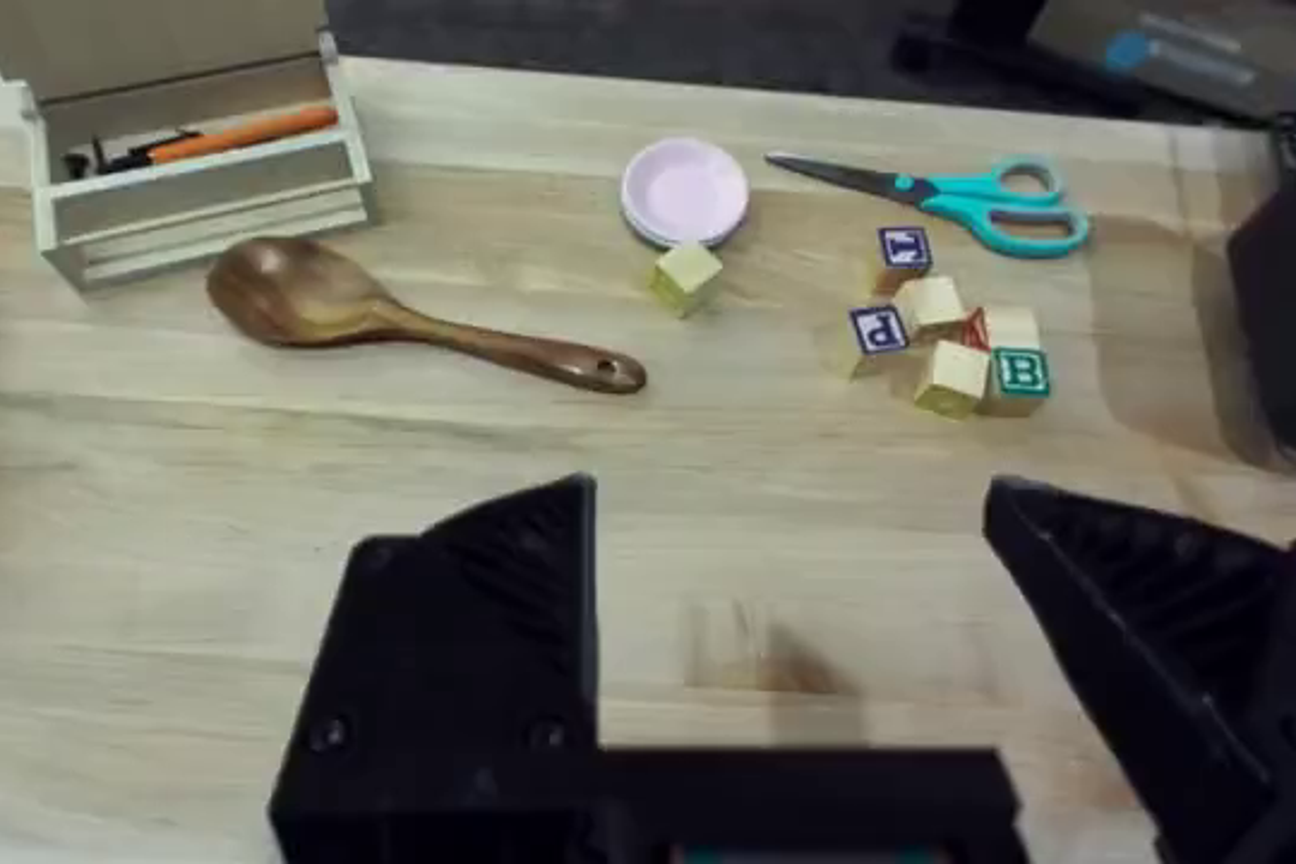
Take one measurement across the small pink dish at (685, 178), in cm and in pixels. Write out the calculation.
Real size ≈ 8.0 cm
Edge pixels: (622, 193), (747, 193)
Size in the image = 747 − 622 = 125 px
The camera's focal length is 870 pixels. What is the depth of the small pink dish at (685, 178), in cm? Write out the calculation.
Depth = focal length × real size / size in the image = 870 × 8.0 / 125 = 55.7 cm
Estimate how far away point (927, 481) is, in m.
0.499
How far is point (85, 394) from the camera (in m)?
0.495
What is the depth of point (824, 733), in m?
0.440
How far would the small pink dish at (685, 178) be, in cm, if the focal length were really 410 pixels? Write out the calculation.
Depth = focal length × real size / size in the image = 410 × 8.0 / 125 = 26.2 cm
